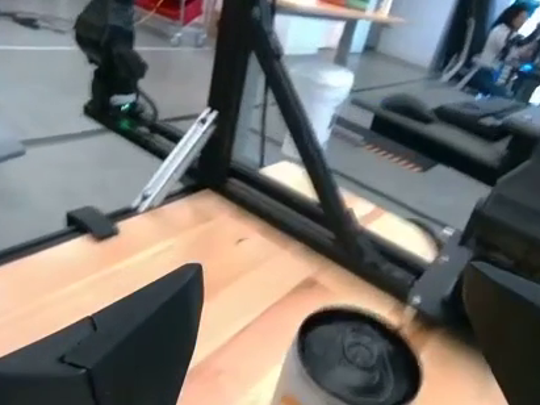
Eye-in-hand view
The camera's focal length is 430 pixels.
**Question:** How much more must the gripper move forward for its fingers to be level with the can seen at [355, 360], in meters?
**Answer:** 0.045 m

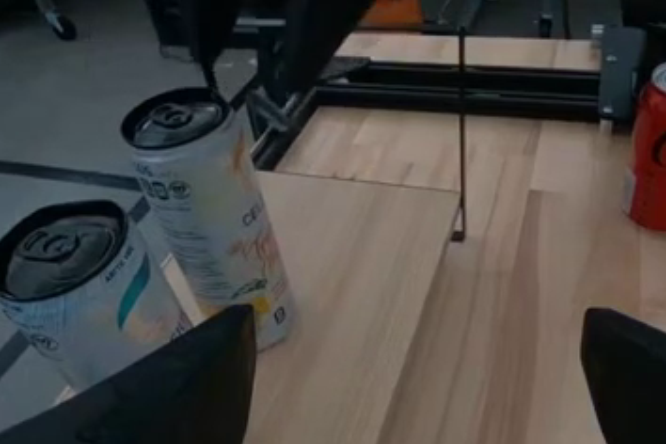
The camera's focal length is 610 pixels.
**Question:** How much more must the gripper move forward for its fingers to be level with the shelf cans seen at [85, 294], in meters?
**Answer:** 0.102 m

